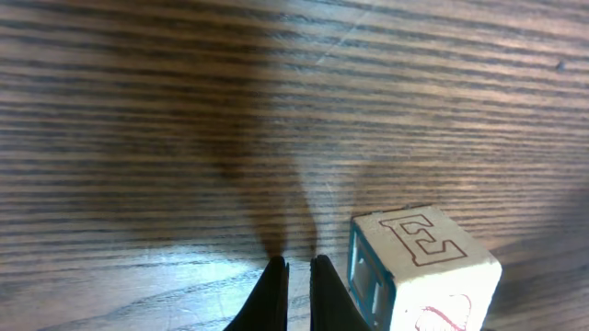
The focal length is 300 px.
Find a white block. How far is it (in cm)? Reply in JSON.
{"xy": [424, 272], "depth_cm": 7.5}
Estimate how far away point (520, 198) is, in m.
0.112
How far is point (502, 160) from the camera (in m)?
0.102
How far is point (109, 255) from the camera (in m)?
0.085
